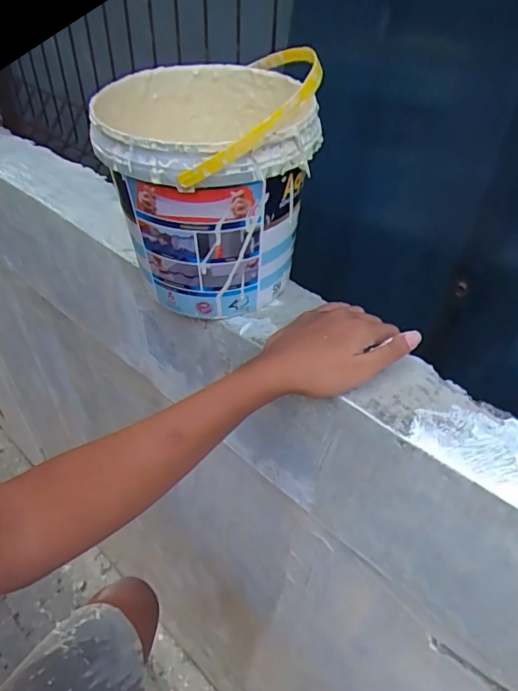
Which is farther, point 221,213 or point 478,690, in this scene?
point 478,690

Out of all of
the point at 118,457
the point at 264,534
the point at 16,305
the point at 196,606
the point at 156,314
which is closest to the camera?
the point at 118,457

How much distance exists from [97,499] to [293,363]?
0.619ft

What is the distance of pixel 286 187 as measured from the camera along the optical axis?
40.8 cm

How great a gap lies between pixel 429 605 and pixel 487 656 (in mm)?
67

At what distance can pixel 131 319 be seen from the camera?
0.606 m

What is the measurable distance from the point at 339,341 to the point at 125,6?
74.6cm

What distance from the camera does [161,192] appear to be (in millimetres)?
374

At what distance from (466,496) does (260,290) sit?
26.1 cm

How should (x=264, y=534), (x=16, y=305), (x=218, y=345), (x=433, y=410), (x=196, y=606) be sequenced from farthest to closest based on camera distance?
(x=196, y=606), (x=16, y=305), (x=264, y=534), (x=218, y=345), (x=433, y=410)

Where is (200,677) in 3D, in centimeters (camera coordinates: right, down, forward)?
(-21.4, 121.0, 171.8)

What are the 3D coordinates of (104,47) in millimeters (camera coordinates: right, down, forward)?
(-297, -571, 904)

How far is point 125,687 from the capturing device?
21.38 inches

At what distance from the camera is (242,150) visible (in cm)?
33.8

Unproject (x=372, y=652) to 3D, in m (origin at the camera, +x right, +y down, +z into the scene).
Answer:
(0.158, 0.427, 0.657)

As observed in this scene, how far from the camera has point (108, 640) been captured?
584mm

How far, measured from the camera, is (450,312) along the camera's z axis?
1.769ft

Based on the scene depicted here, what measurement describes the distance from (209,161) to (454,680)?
0.609m

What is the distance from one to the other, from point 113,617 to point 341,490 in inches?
14.95

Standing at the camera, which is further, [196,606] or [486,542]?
[196,606]

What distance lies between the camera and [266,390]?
40.0 centimetres

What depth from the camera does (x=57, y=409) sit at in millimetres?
1230
